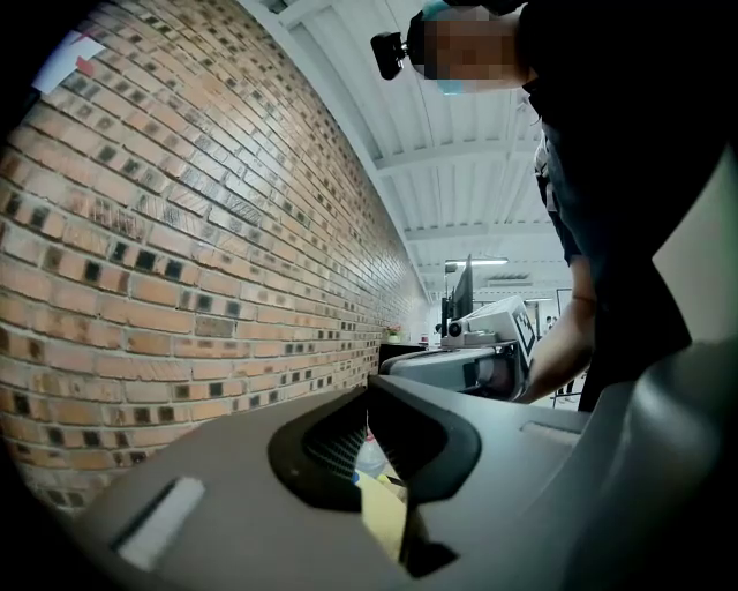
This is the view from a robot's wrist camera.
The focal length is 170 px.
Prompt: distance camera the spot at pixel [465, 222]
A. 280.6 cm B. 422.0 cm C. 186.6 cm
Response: A

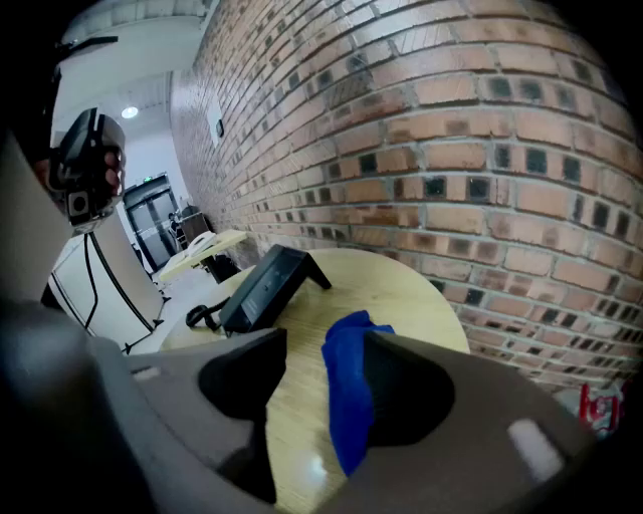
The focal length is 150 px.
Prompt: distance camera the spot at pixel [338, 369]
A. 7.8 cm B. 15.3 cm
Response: B

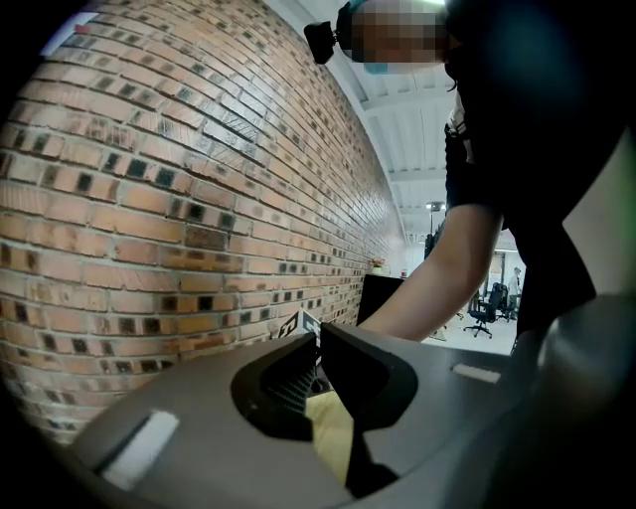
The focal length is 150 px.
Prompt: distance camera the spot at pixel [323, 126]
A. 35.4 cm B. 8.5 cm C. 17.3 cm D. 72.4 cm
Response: D

